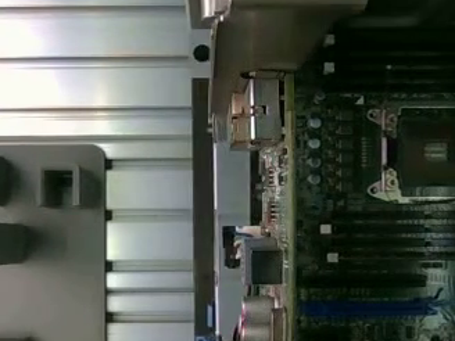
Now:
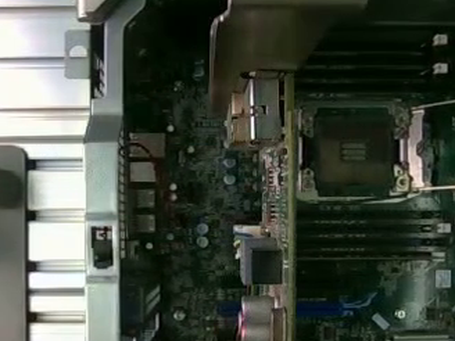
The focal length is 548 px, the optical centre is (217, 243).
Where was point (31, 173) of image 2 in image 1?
[108, 173]
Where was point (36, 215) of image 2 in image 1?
[113, 215]
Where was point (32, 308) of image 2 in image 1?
[110, 308]
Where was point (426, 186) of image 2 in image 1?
out of view
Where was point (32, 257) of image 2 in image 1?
[110, 256]
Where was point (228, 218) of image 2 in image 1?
[311, 218]
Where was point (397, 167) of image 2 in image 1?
out of view
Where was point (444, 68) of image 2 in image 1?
out of view
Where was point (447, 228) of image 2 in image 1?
out of view
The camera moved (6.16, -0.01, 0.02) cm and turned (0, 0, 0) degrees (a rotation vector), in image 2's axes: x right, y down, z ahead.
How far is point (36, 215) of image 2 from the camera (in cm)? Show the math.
Same point in image 1: (113, 215)
Lens distortion: small
Without the rotation = (113, 215) rotated by (0, 0, 0) degrees = (113, 215)
Shift in x = 113 − 36 = 77 px
Pixels from centre = 113 − 217 = -104 px
Depth = (focal length × move right − pixels from centre × move ahead) / shift = (548 × 6.16 − (-104) × 0.02) / 77 = (3375.68 − (-2.08)) / 77 = 3377.76 / 77 = 43.9 cm
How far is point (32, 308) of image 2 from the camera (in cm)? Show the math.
Same point in image 1: (110, 308)
Lens distortion: small
Without the rotation = (110, 308) rotated by (0, 0, 0) degrees = (110, 308)
Shift in x = 110 − 32 = 78 px
Pixels from centre = 110 − 217 = -107 px
Depth = (focal length × move right − pixels from centre × move ahead) / shift = (548 × 6.16 − (-107) × 0.02) / 78 = (3375.68 − (-2.14)) / 78 = 3377.82 / 78 = 43.3 cm
